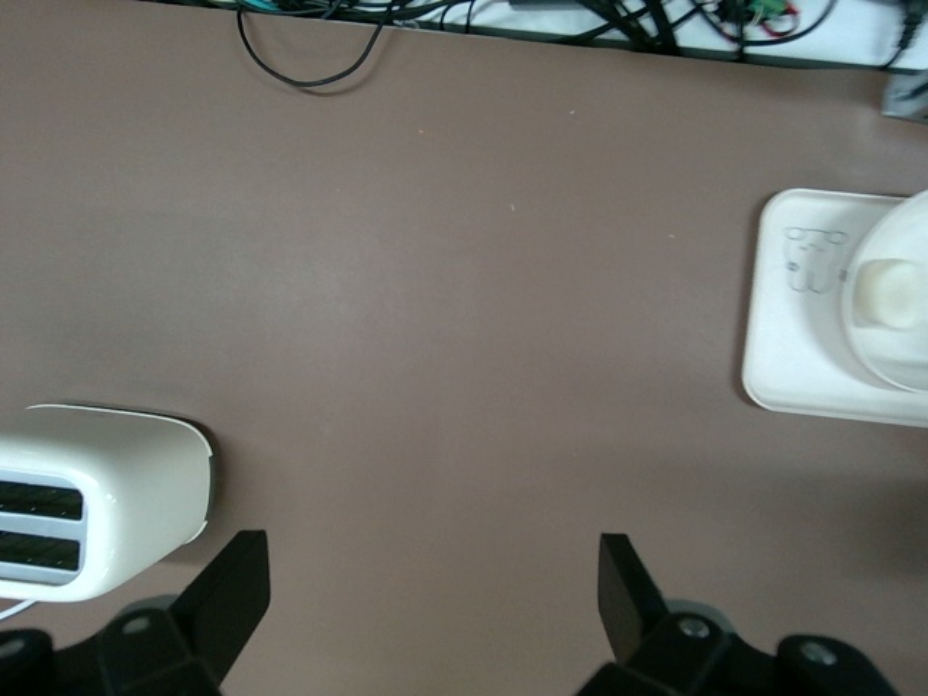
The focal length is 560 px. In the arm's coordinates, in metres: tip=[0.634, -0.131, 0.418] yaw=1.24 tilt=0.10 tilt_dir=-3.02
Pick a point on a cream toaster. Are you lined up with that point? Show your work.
Cream toaster: at (102, 495)
Where the gripper would land: (477, 414)
Error right in the image ≈ -0.291 m
Error up in the image ≈ -0.043 m
Image right, in the arm's axes = (cos(yaw), sin(yaw)) = (cos(1.24), sin(1.24)) = (0.325, 0.946)
Image up, in the arm's axes = (-sin(yaw), cos(yaw)) = (-0.946, 0.325)
Move = error right × image right + error up × image up = -0.291 × (0.325, 0.946) + (-0.043) × (-0.946, 0.325) = (-0.054, -0.289) m
Target = tip + move = (0.634, -0.131) + (-0.054, -0.289) = (0.580, -0.420) m
Distance to move = √((-0.054)² + (-0.289)²) = 0.294 m
Lined up (within 0.02 m)? 0.294 ≥ 0.02, so no
